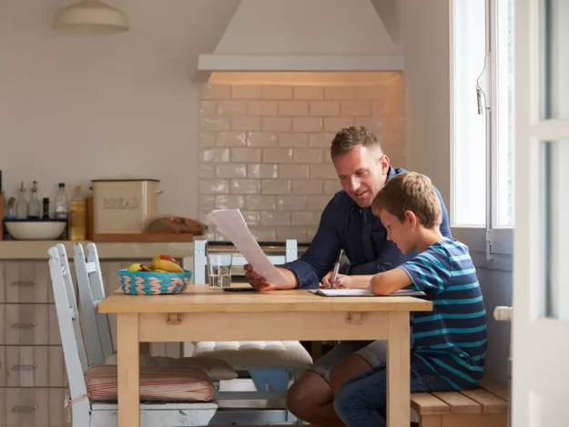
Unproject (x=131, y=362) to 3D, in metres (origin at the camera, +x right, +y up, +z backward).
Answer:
(-0.43, -0.42, -2.57)

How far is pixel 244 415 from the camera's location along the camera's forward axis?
12.8 feet

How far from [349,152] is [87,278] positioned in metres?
1.04

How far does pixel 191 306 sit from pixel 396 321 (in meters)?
0.58

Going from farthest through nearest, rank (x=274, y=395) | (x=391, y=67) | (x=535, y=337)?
(x=391, y=67) → (x=274, y=395) → (x=535, y=337)

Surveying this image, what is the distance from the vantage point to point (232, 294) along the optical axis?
2.86 meters

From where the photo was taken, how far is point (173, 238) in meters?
4.93

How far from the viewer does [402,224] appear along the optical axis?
9.38ft

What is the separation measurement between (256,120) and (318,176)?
19.9 inches

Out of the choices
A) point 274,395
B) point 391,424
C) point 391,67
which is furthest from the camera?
point 391,67

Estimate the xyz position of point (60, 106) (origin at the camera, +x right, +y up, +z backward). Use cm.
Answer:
(-134, 64, -544)

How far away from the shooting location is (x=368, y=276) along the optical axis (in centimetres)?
307

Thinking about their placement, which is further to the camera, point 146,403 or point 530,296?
point 146,403

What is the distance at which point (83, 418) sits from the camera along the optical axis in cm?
276

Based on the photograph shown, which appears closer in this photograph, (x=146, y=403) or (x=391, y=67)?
(x=146, y=403)

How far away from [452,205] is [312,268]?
724 millimetres

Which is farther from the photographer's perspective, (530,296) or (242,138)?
(242,138)

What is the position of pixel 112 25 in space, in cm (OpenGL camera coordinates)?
(-91, 99, -478)

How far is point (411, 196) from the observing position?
9.25 ft

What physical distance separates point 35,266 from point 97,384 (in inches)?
88.8

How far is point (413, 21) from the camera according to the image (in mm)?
4574

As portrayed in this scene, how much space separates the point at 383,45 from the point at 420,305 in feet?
8.46

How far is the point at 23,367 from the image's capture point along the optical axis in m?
4.86
